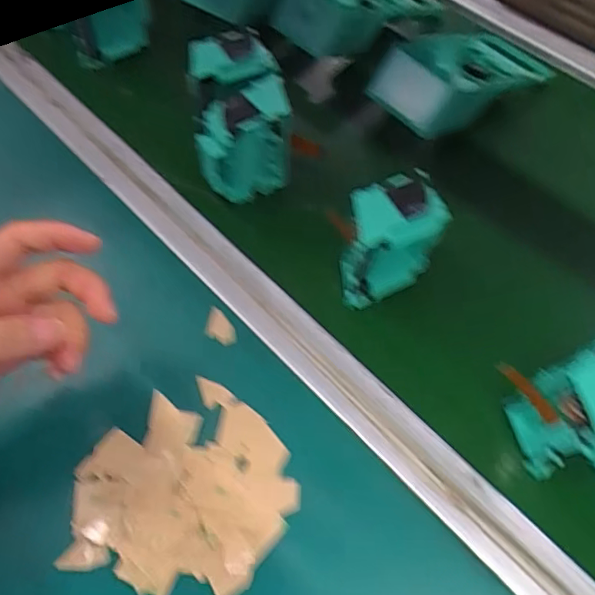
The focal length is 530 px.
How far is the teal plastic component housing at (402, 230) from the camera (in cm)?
36.9
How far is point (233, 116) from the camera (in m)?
0.401
